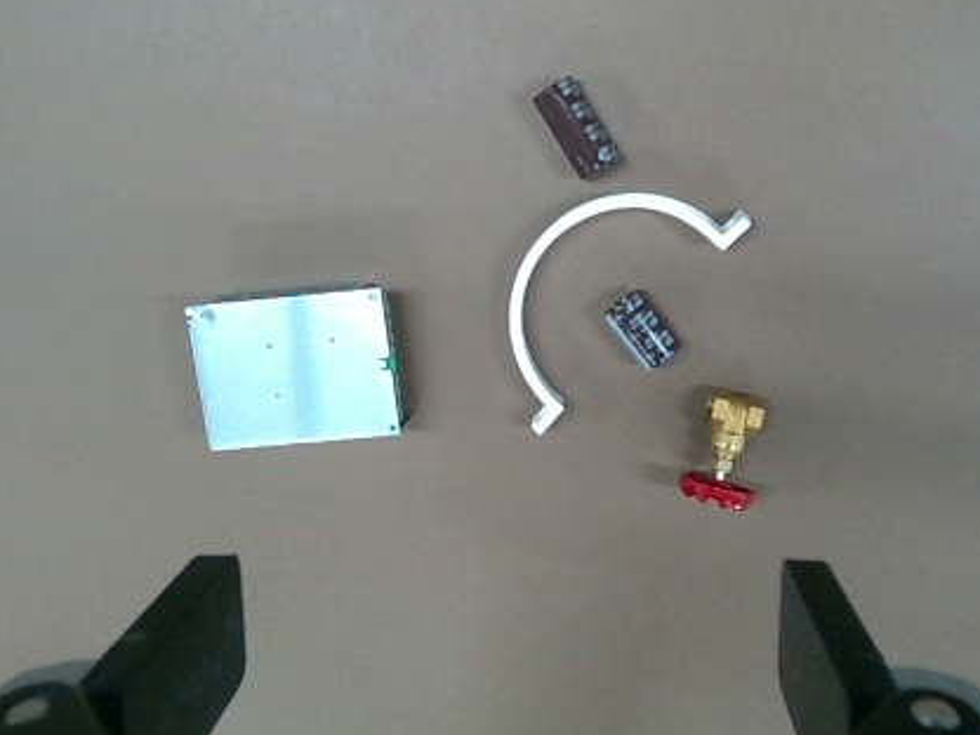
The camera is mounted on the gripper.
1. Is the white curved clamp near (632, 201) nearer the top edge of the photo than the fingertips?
yes
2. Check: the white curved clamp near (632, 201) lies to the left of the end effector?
no
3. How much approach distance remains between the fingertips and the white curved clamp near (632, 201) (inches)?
17.1
